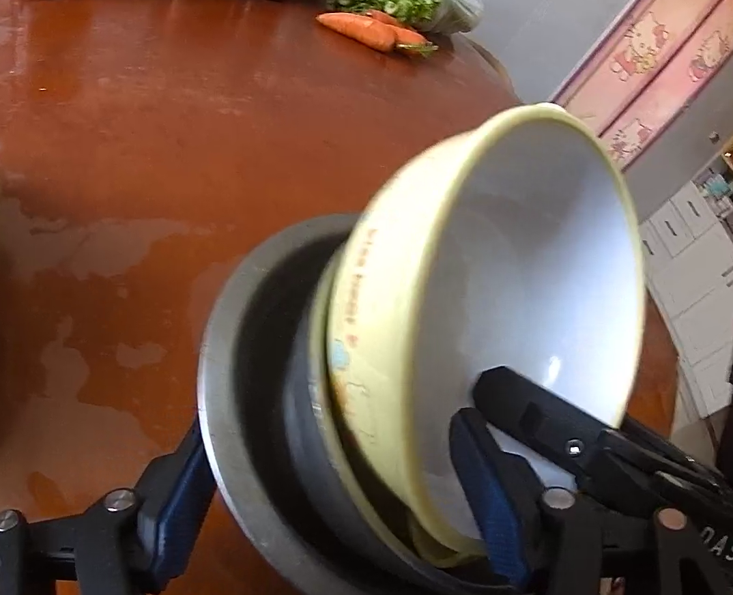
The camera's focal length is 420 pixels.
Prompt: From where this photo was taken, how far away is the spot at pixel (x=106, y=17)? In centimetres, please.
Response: 23.9 cm

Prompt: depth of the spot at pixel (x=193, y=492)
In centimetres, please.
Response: 8.0 cm

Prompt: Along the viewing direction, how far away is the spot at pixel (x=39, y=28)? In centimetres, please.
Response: 19.7 cm

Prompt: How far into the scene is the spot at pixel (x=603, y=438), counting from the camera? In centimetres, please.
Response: 10.0 cm

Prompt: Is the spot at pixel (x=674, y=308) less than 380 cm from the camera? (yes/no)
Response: yes

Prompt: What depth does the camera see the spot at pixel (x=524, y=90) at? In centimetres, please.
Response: 148.6 cm

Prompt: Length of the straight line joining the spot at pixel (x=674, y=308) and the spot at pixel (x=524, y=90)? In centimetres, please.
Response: 200.4 cm

